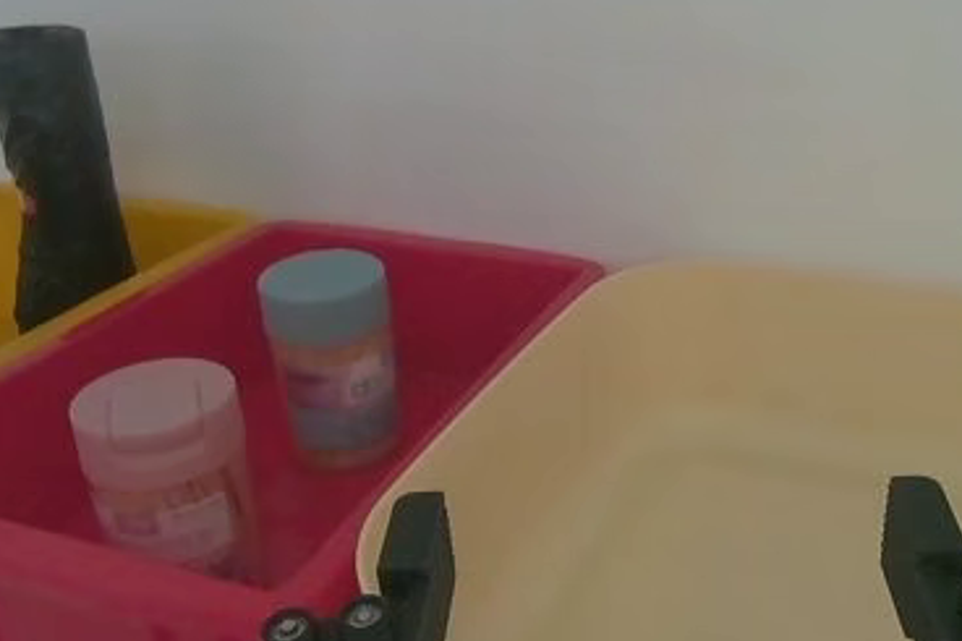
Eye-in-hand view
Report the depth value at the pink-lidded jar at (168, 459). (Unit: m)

About 0.311 m.

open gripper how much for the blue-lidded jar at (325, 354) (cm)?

About 4.7 cm.

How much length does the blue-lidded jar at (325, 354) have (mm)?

About 87 mm.

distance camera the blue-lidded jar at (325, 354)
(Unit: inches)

About 15.7 in.

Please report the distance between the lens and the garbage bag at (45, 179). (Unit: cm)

About 45.0 cm.

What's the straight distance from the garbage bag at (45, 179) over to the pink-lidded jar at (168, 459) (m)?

About 0.209 m.

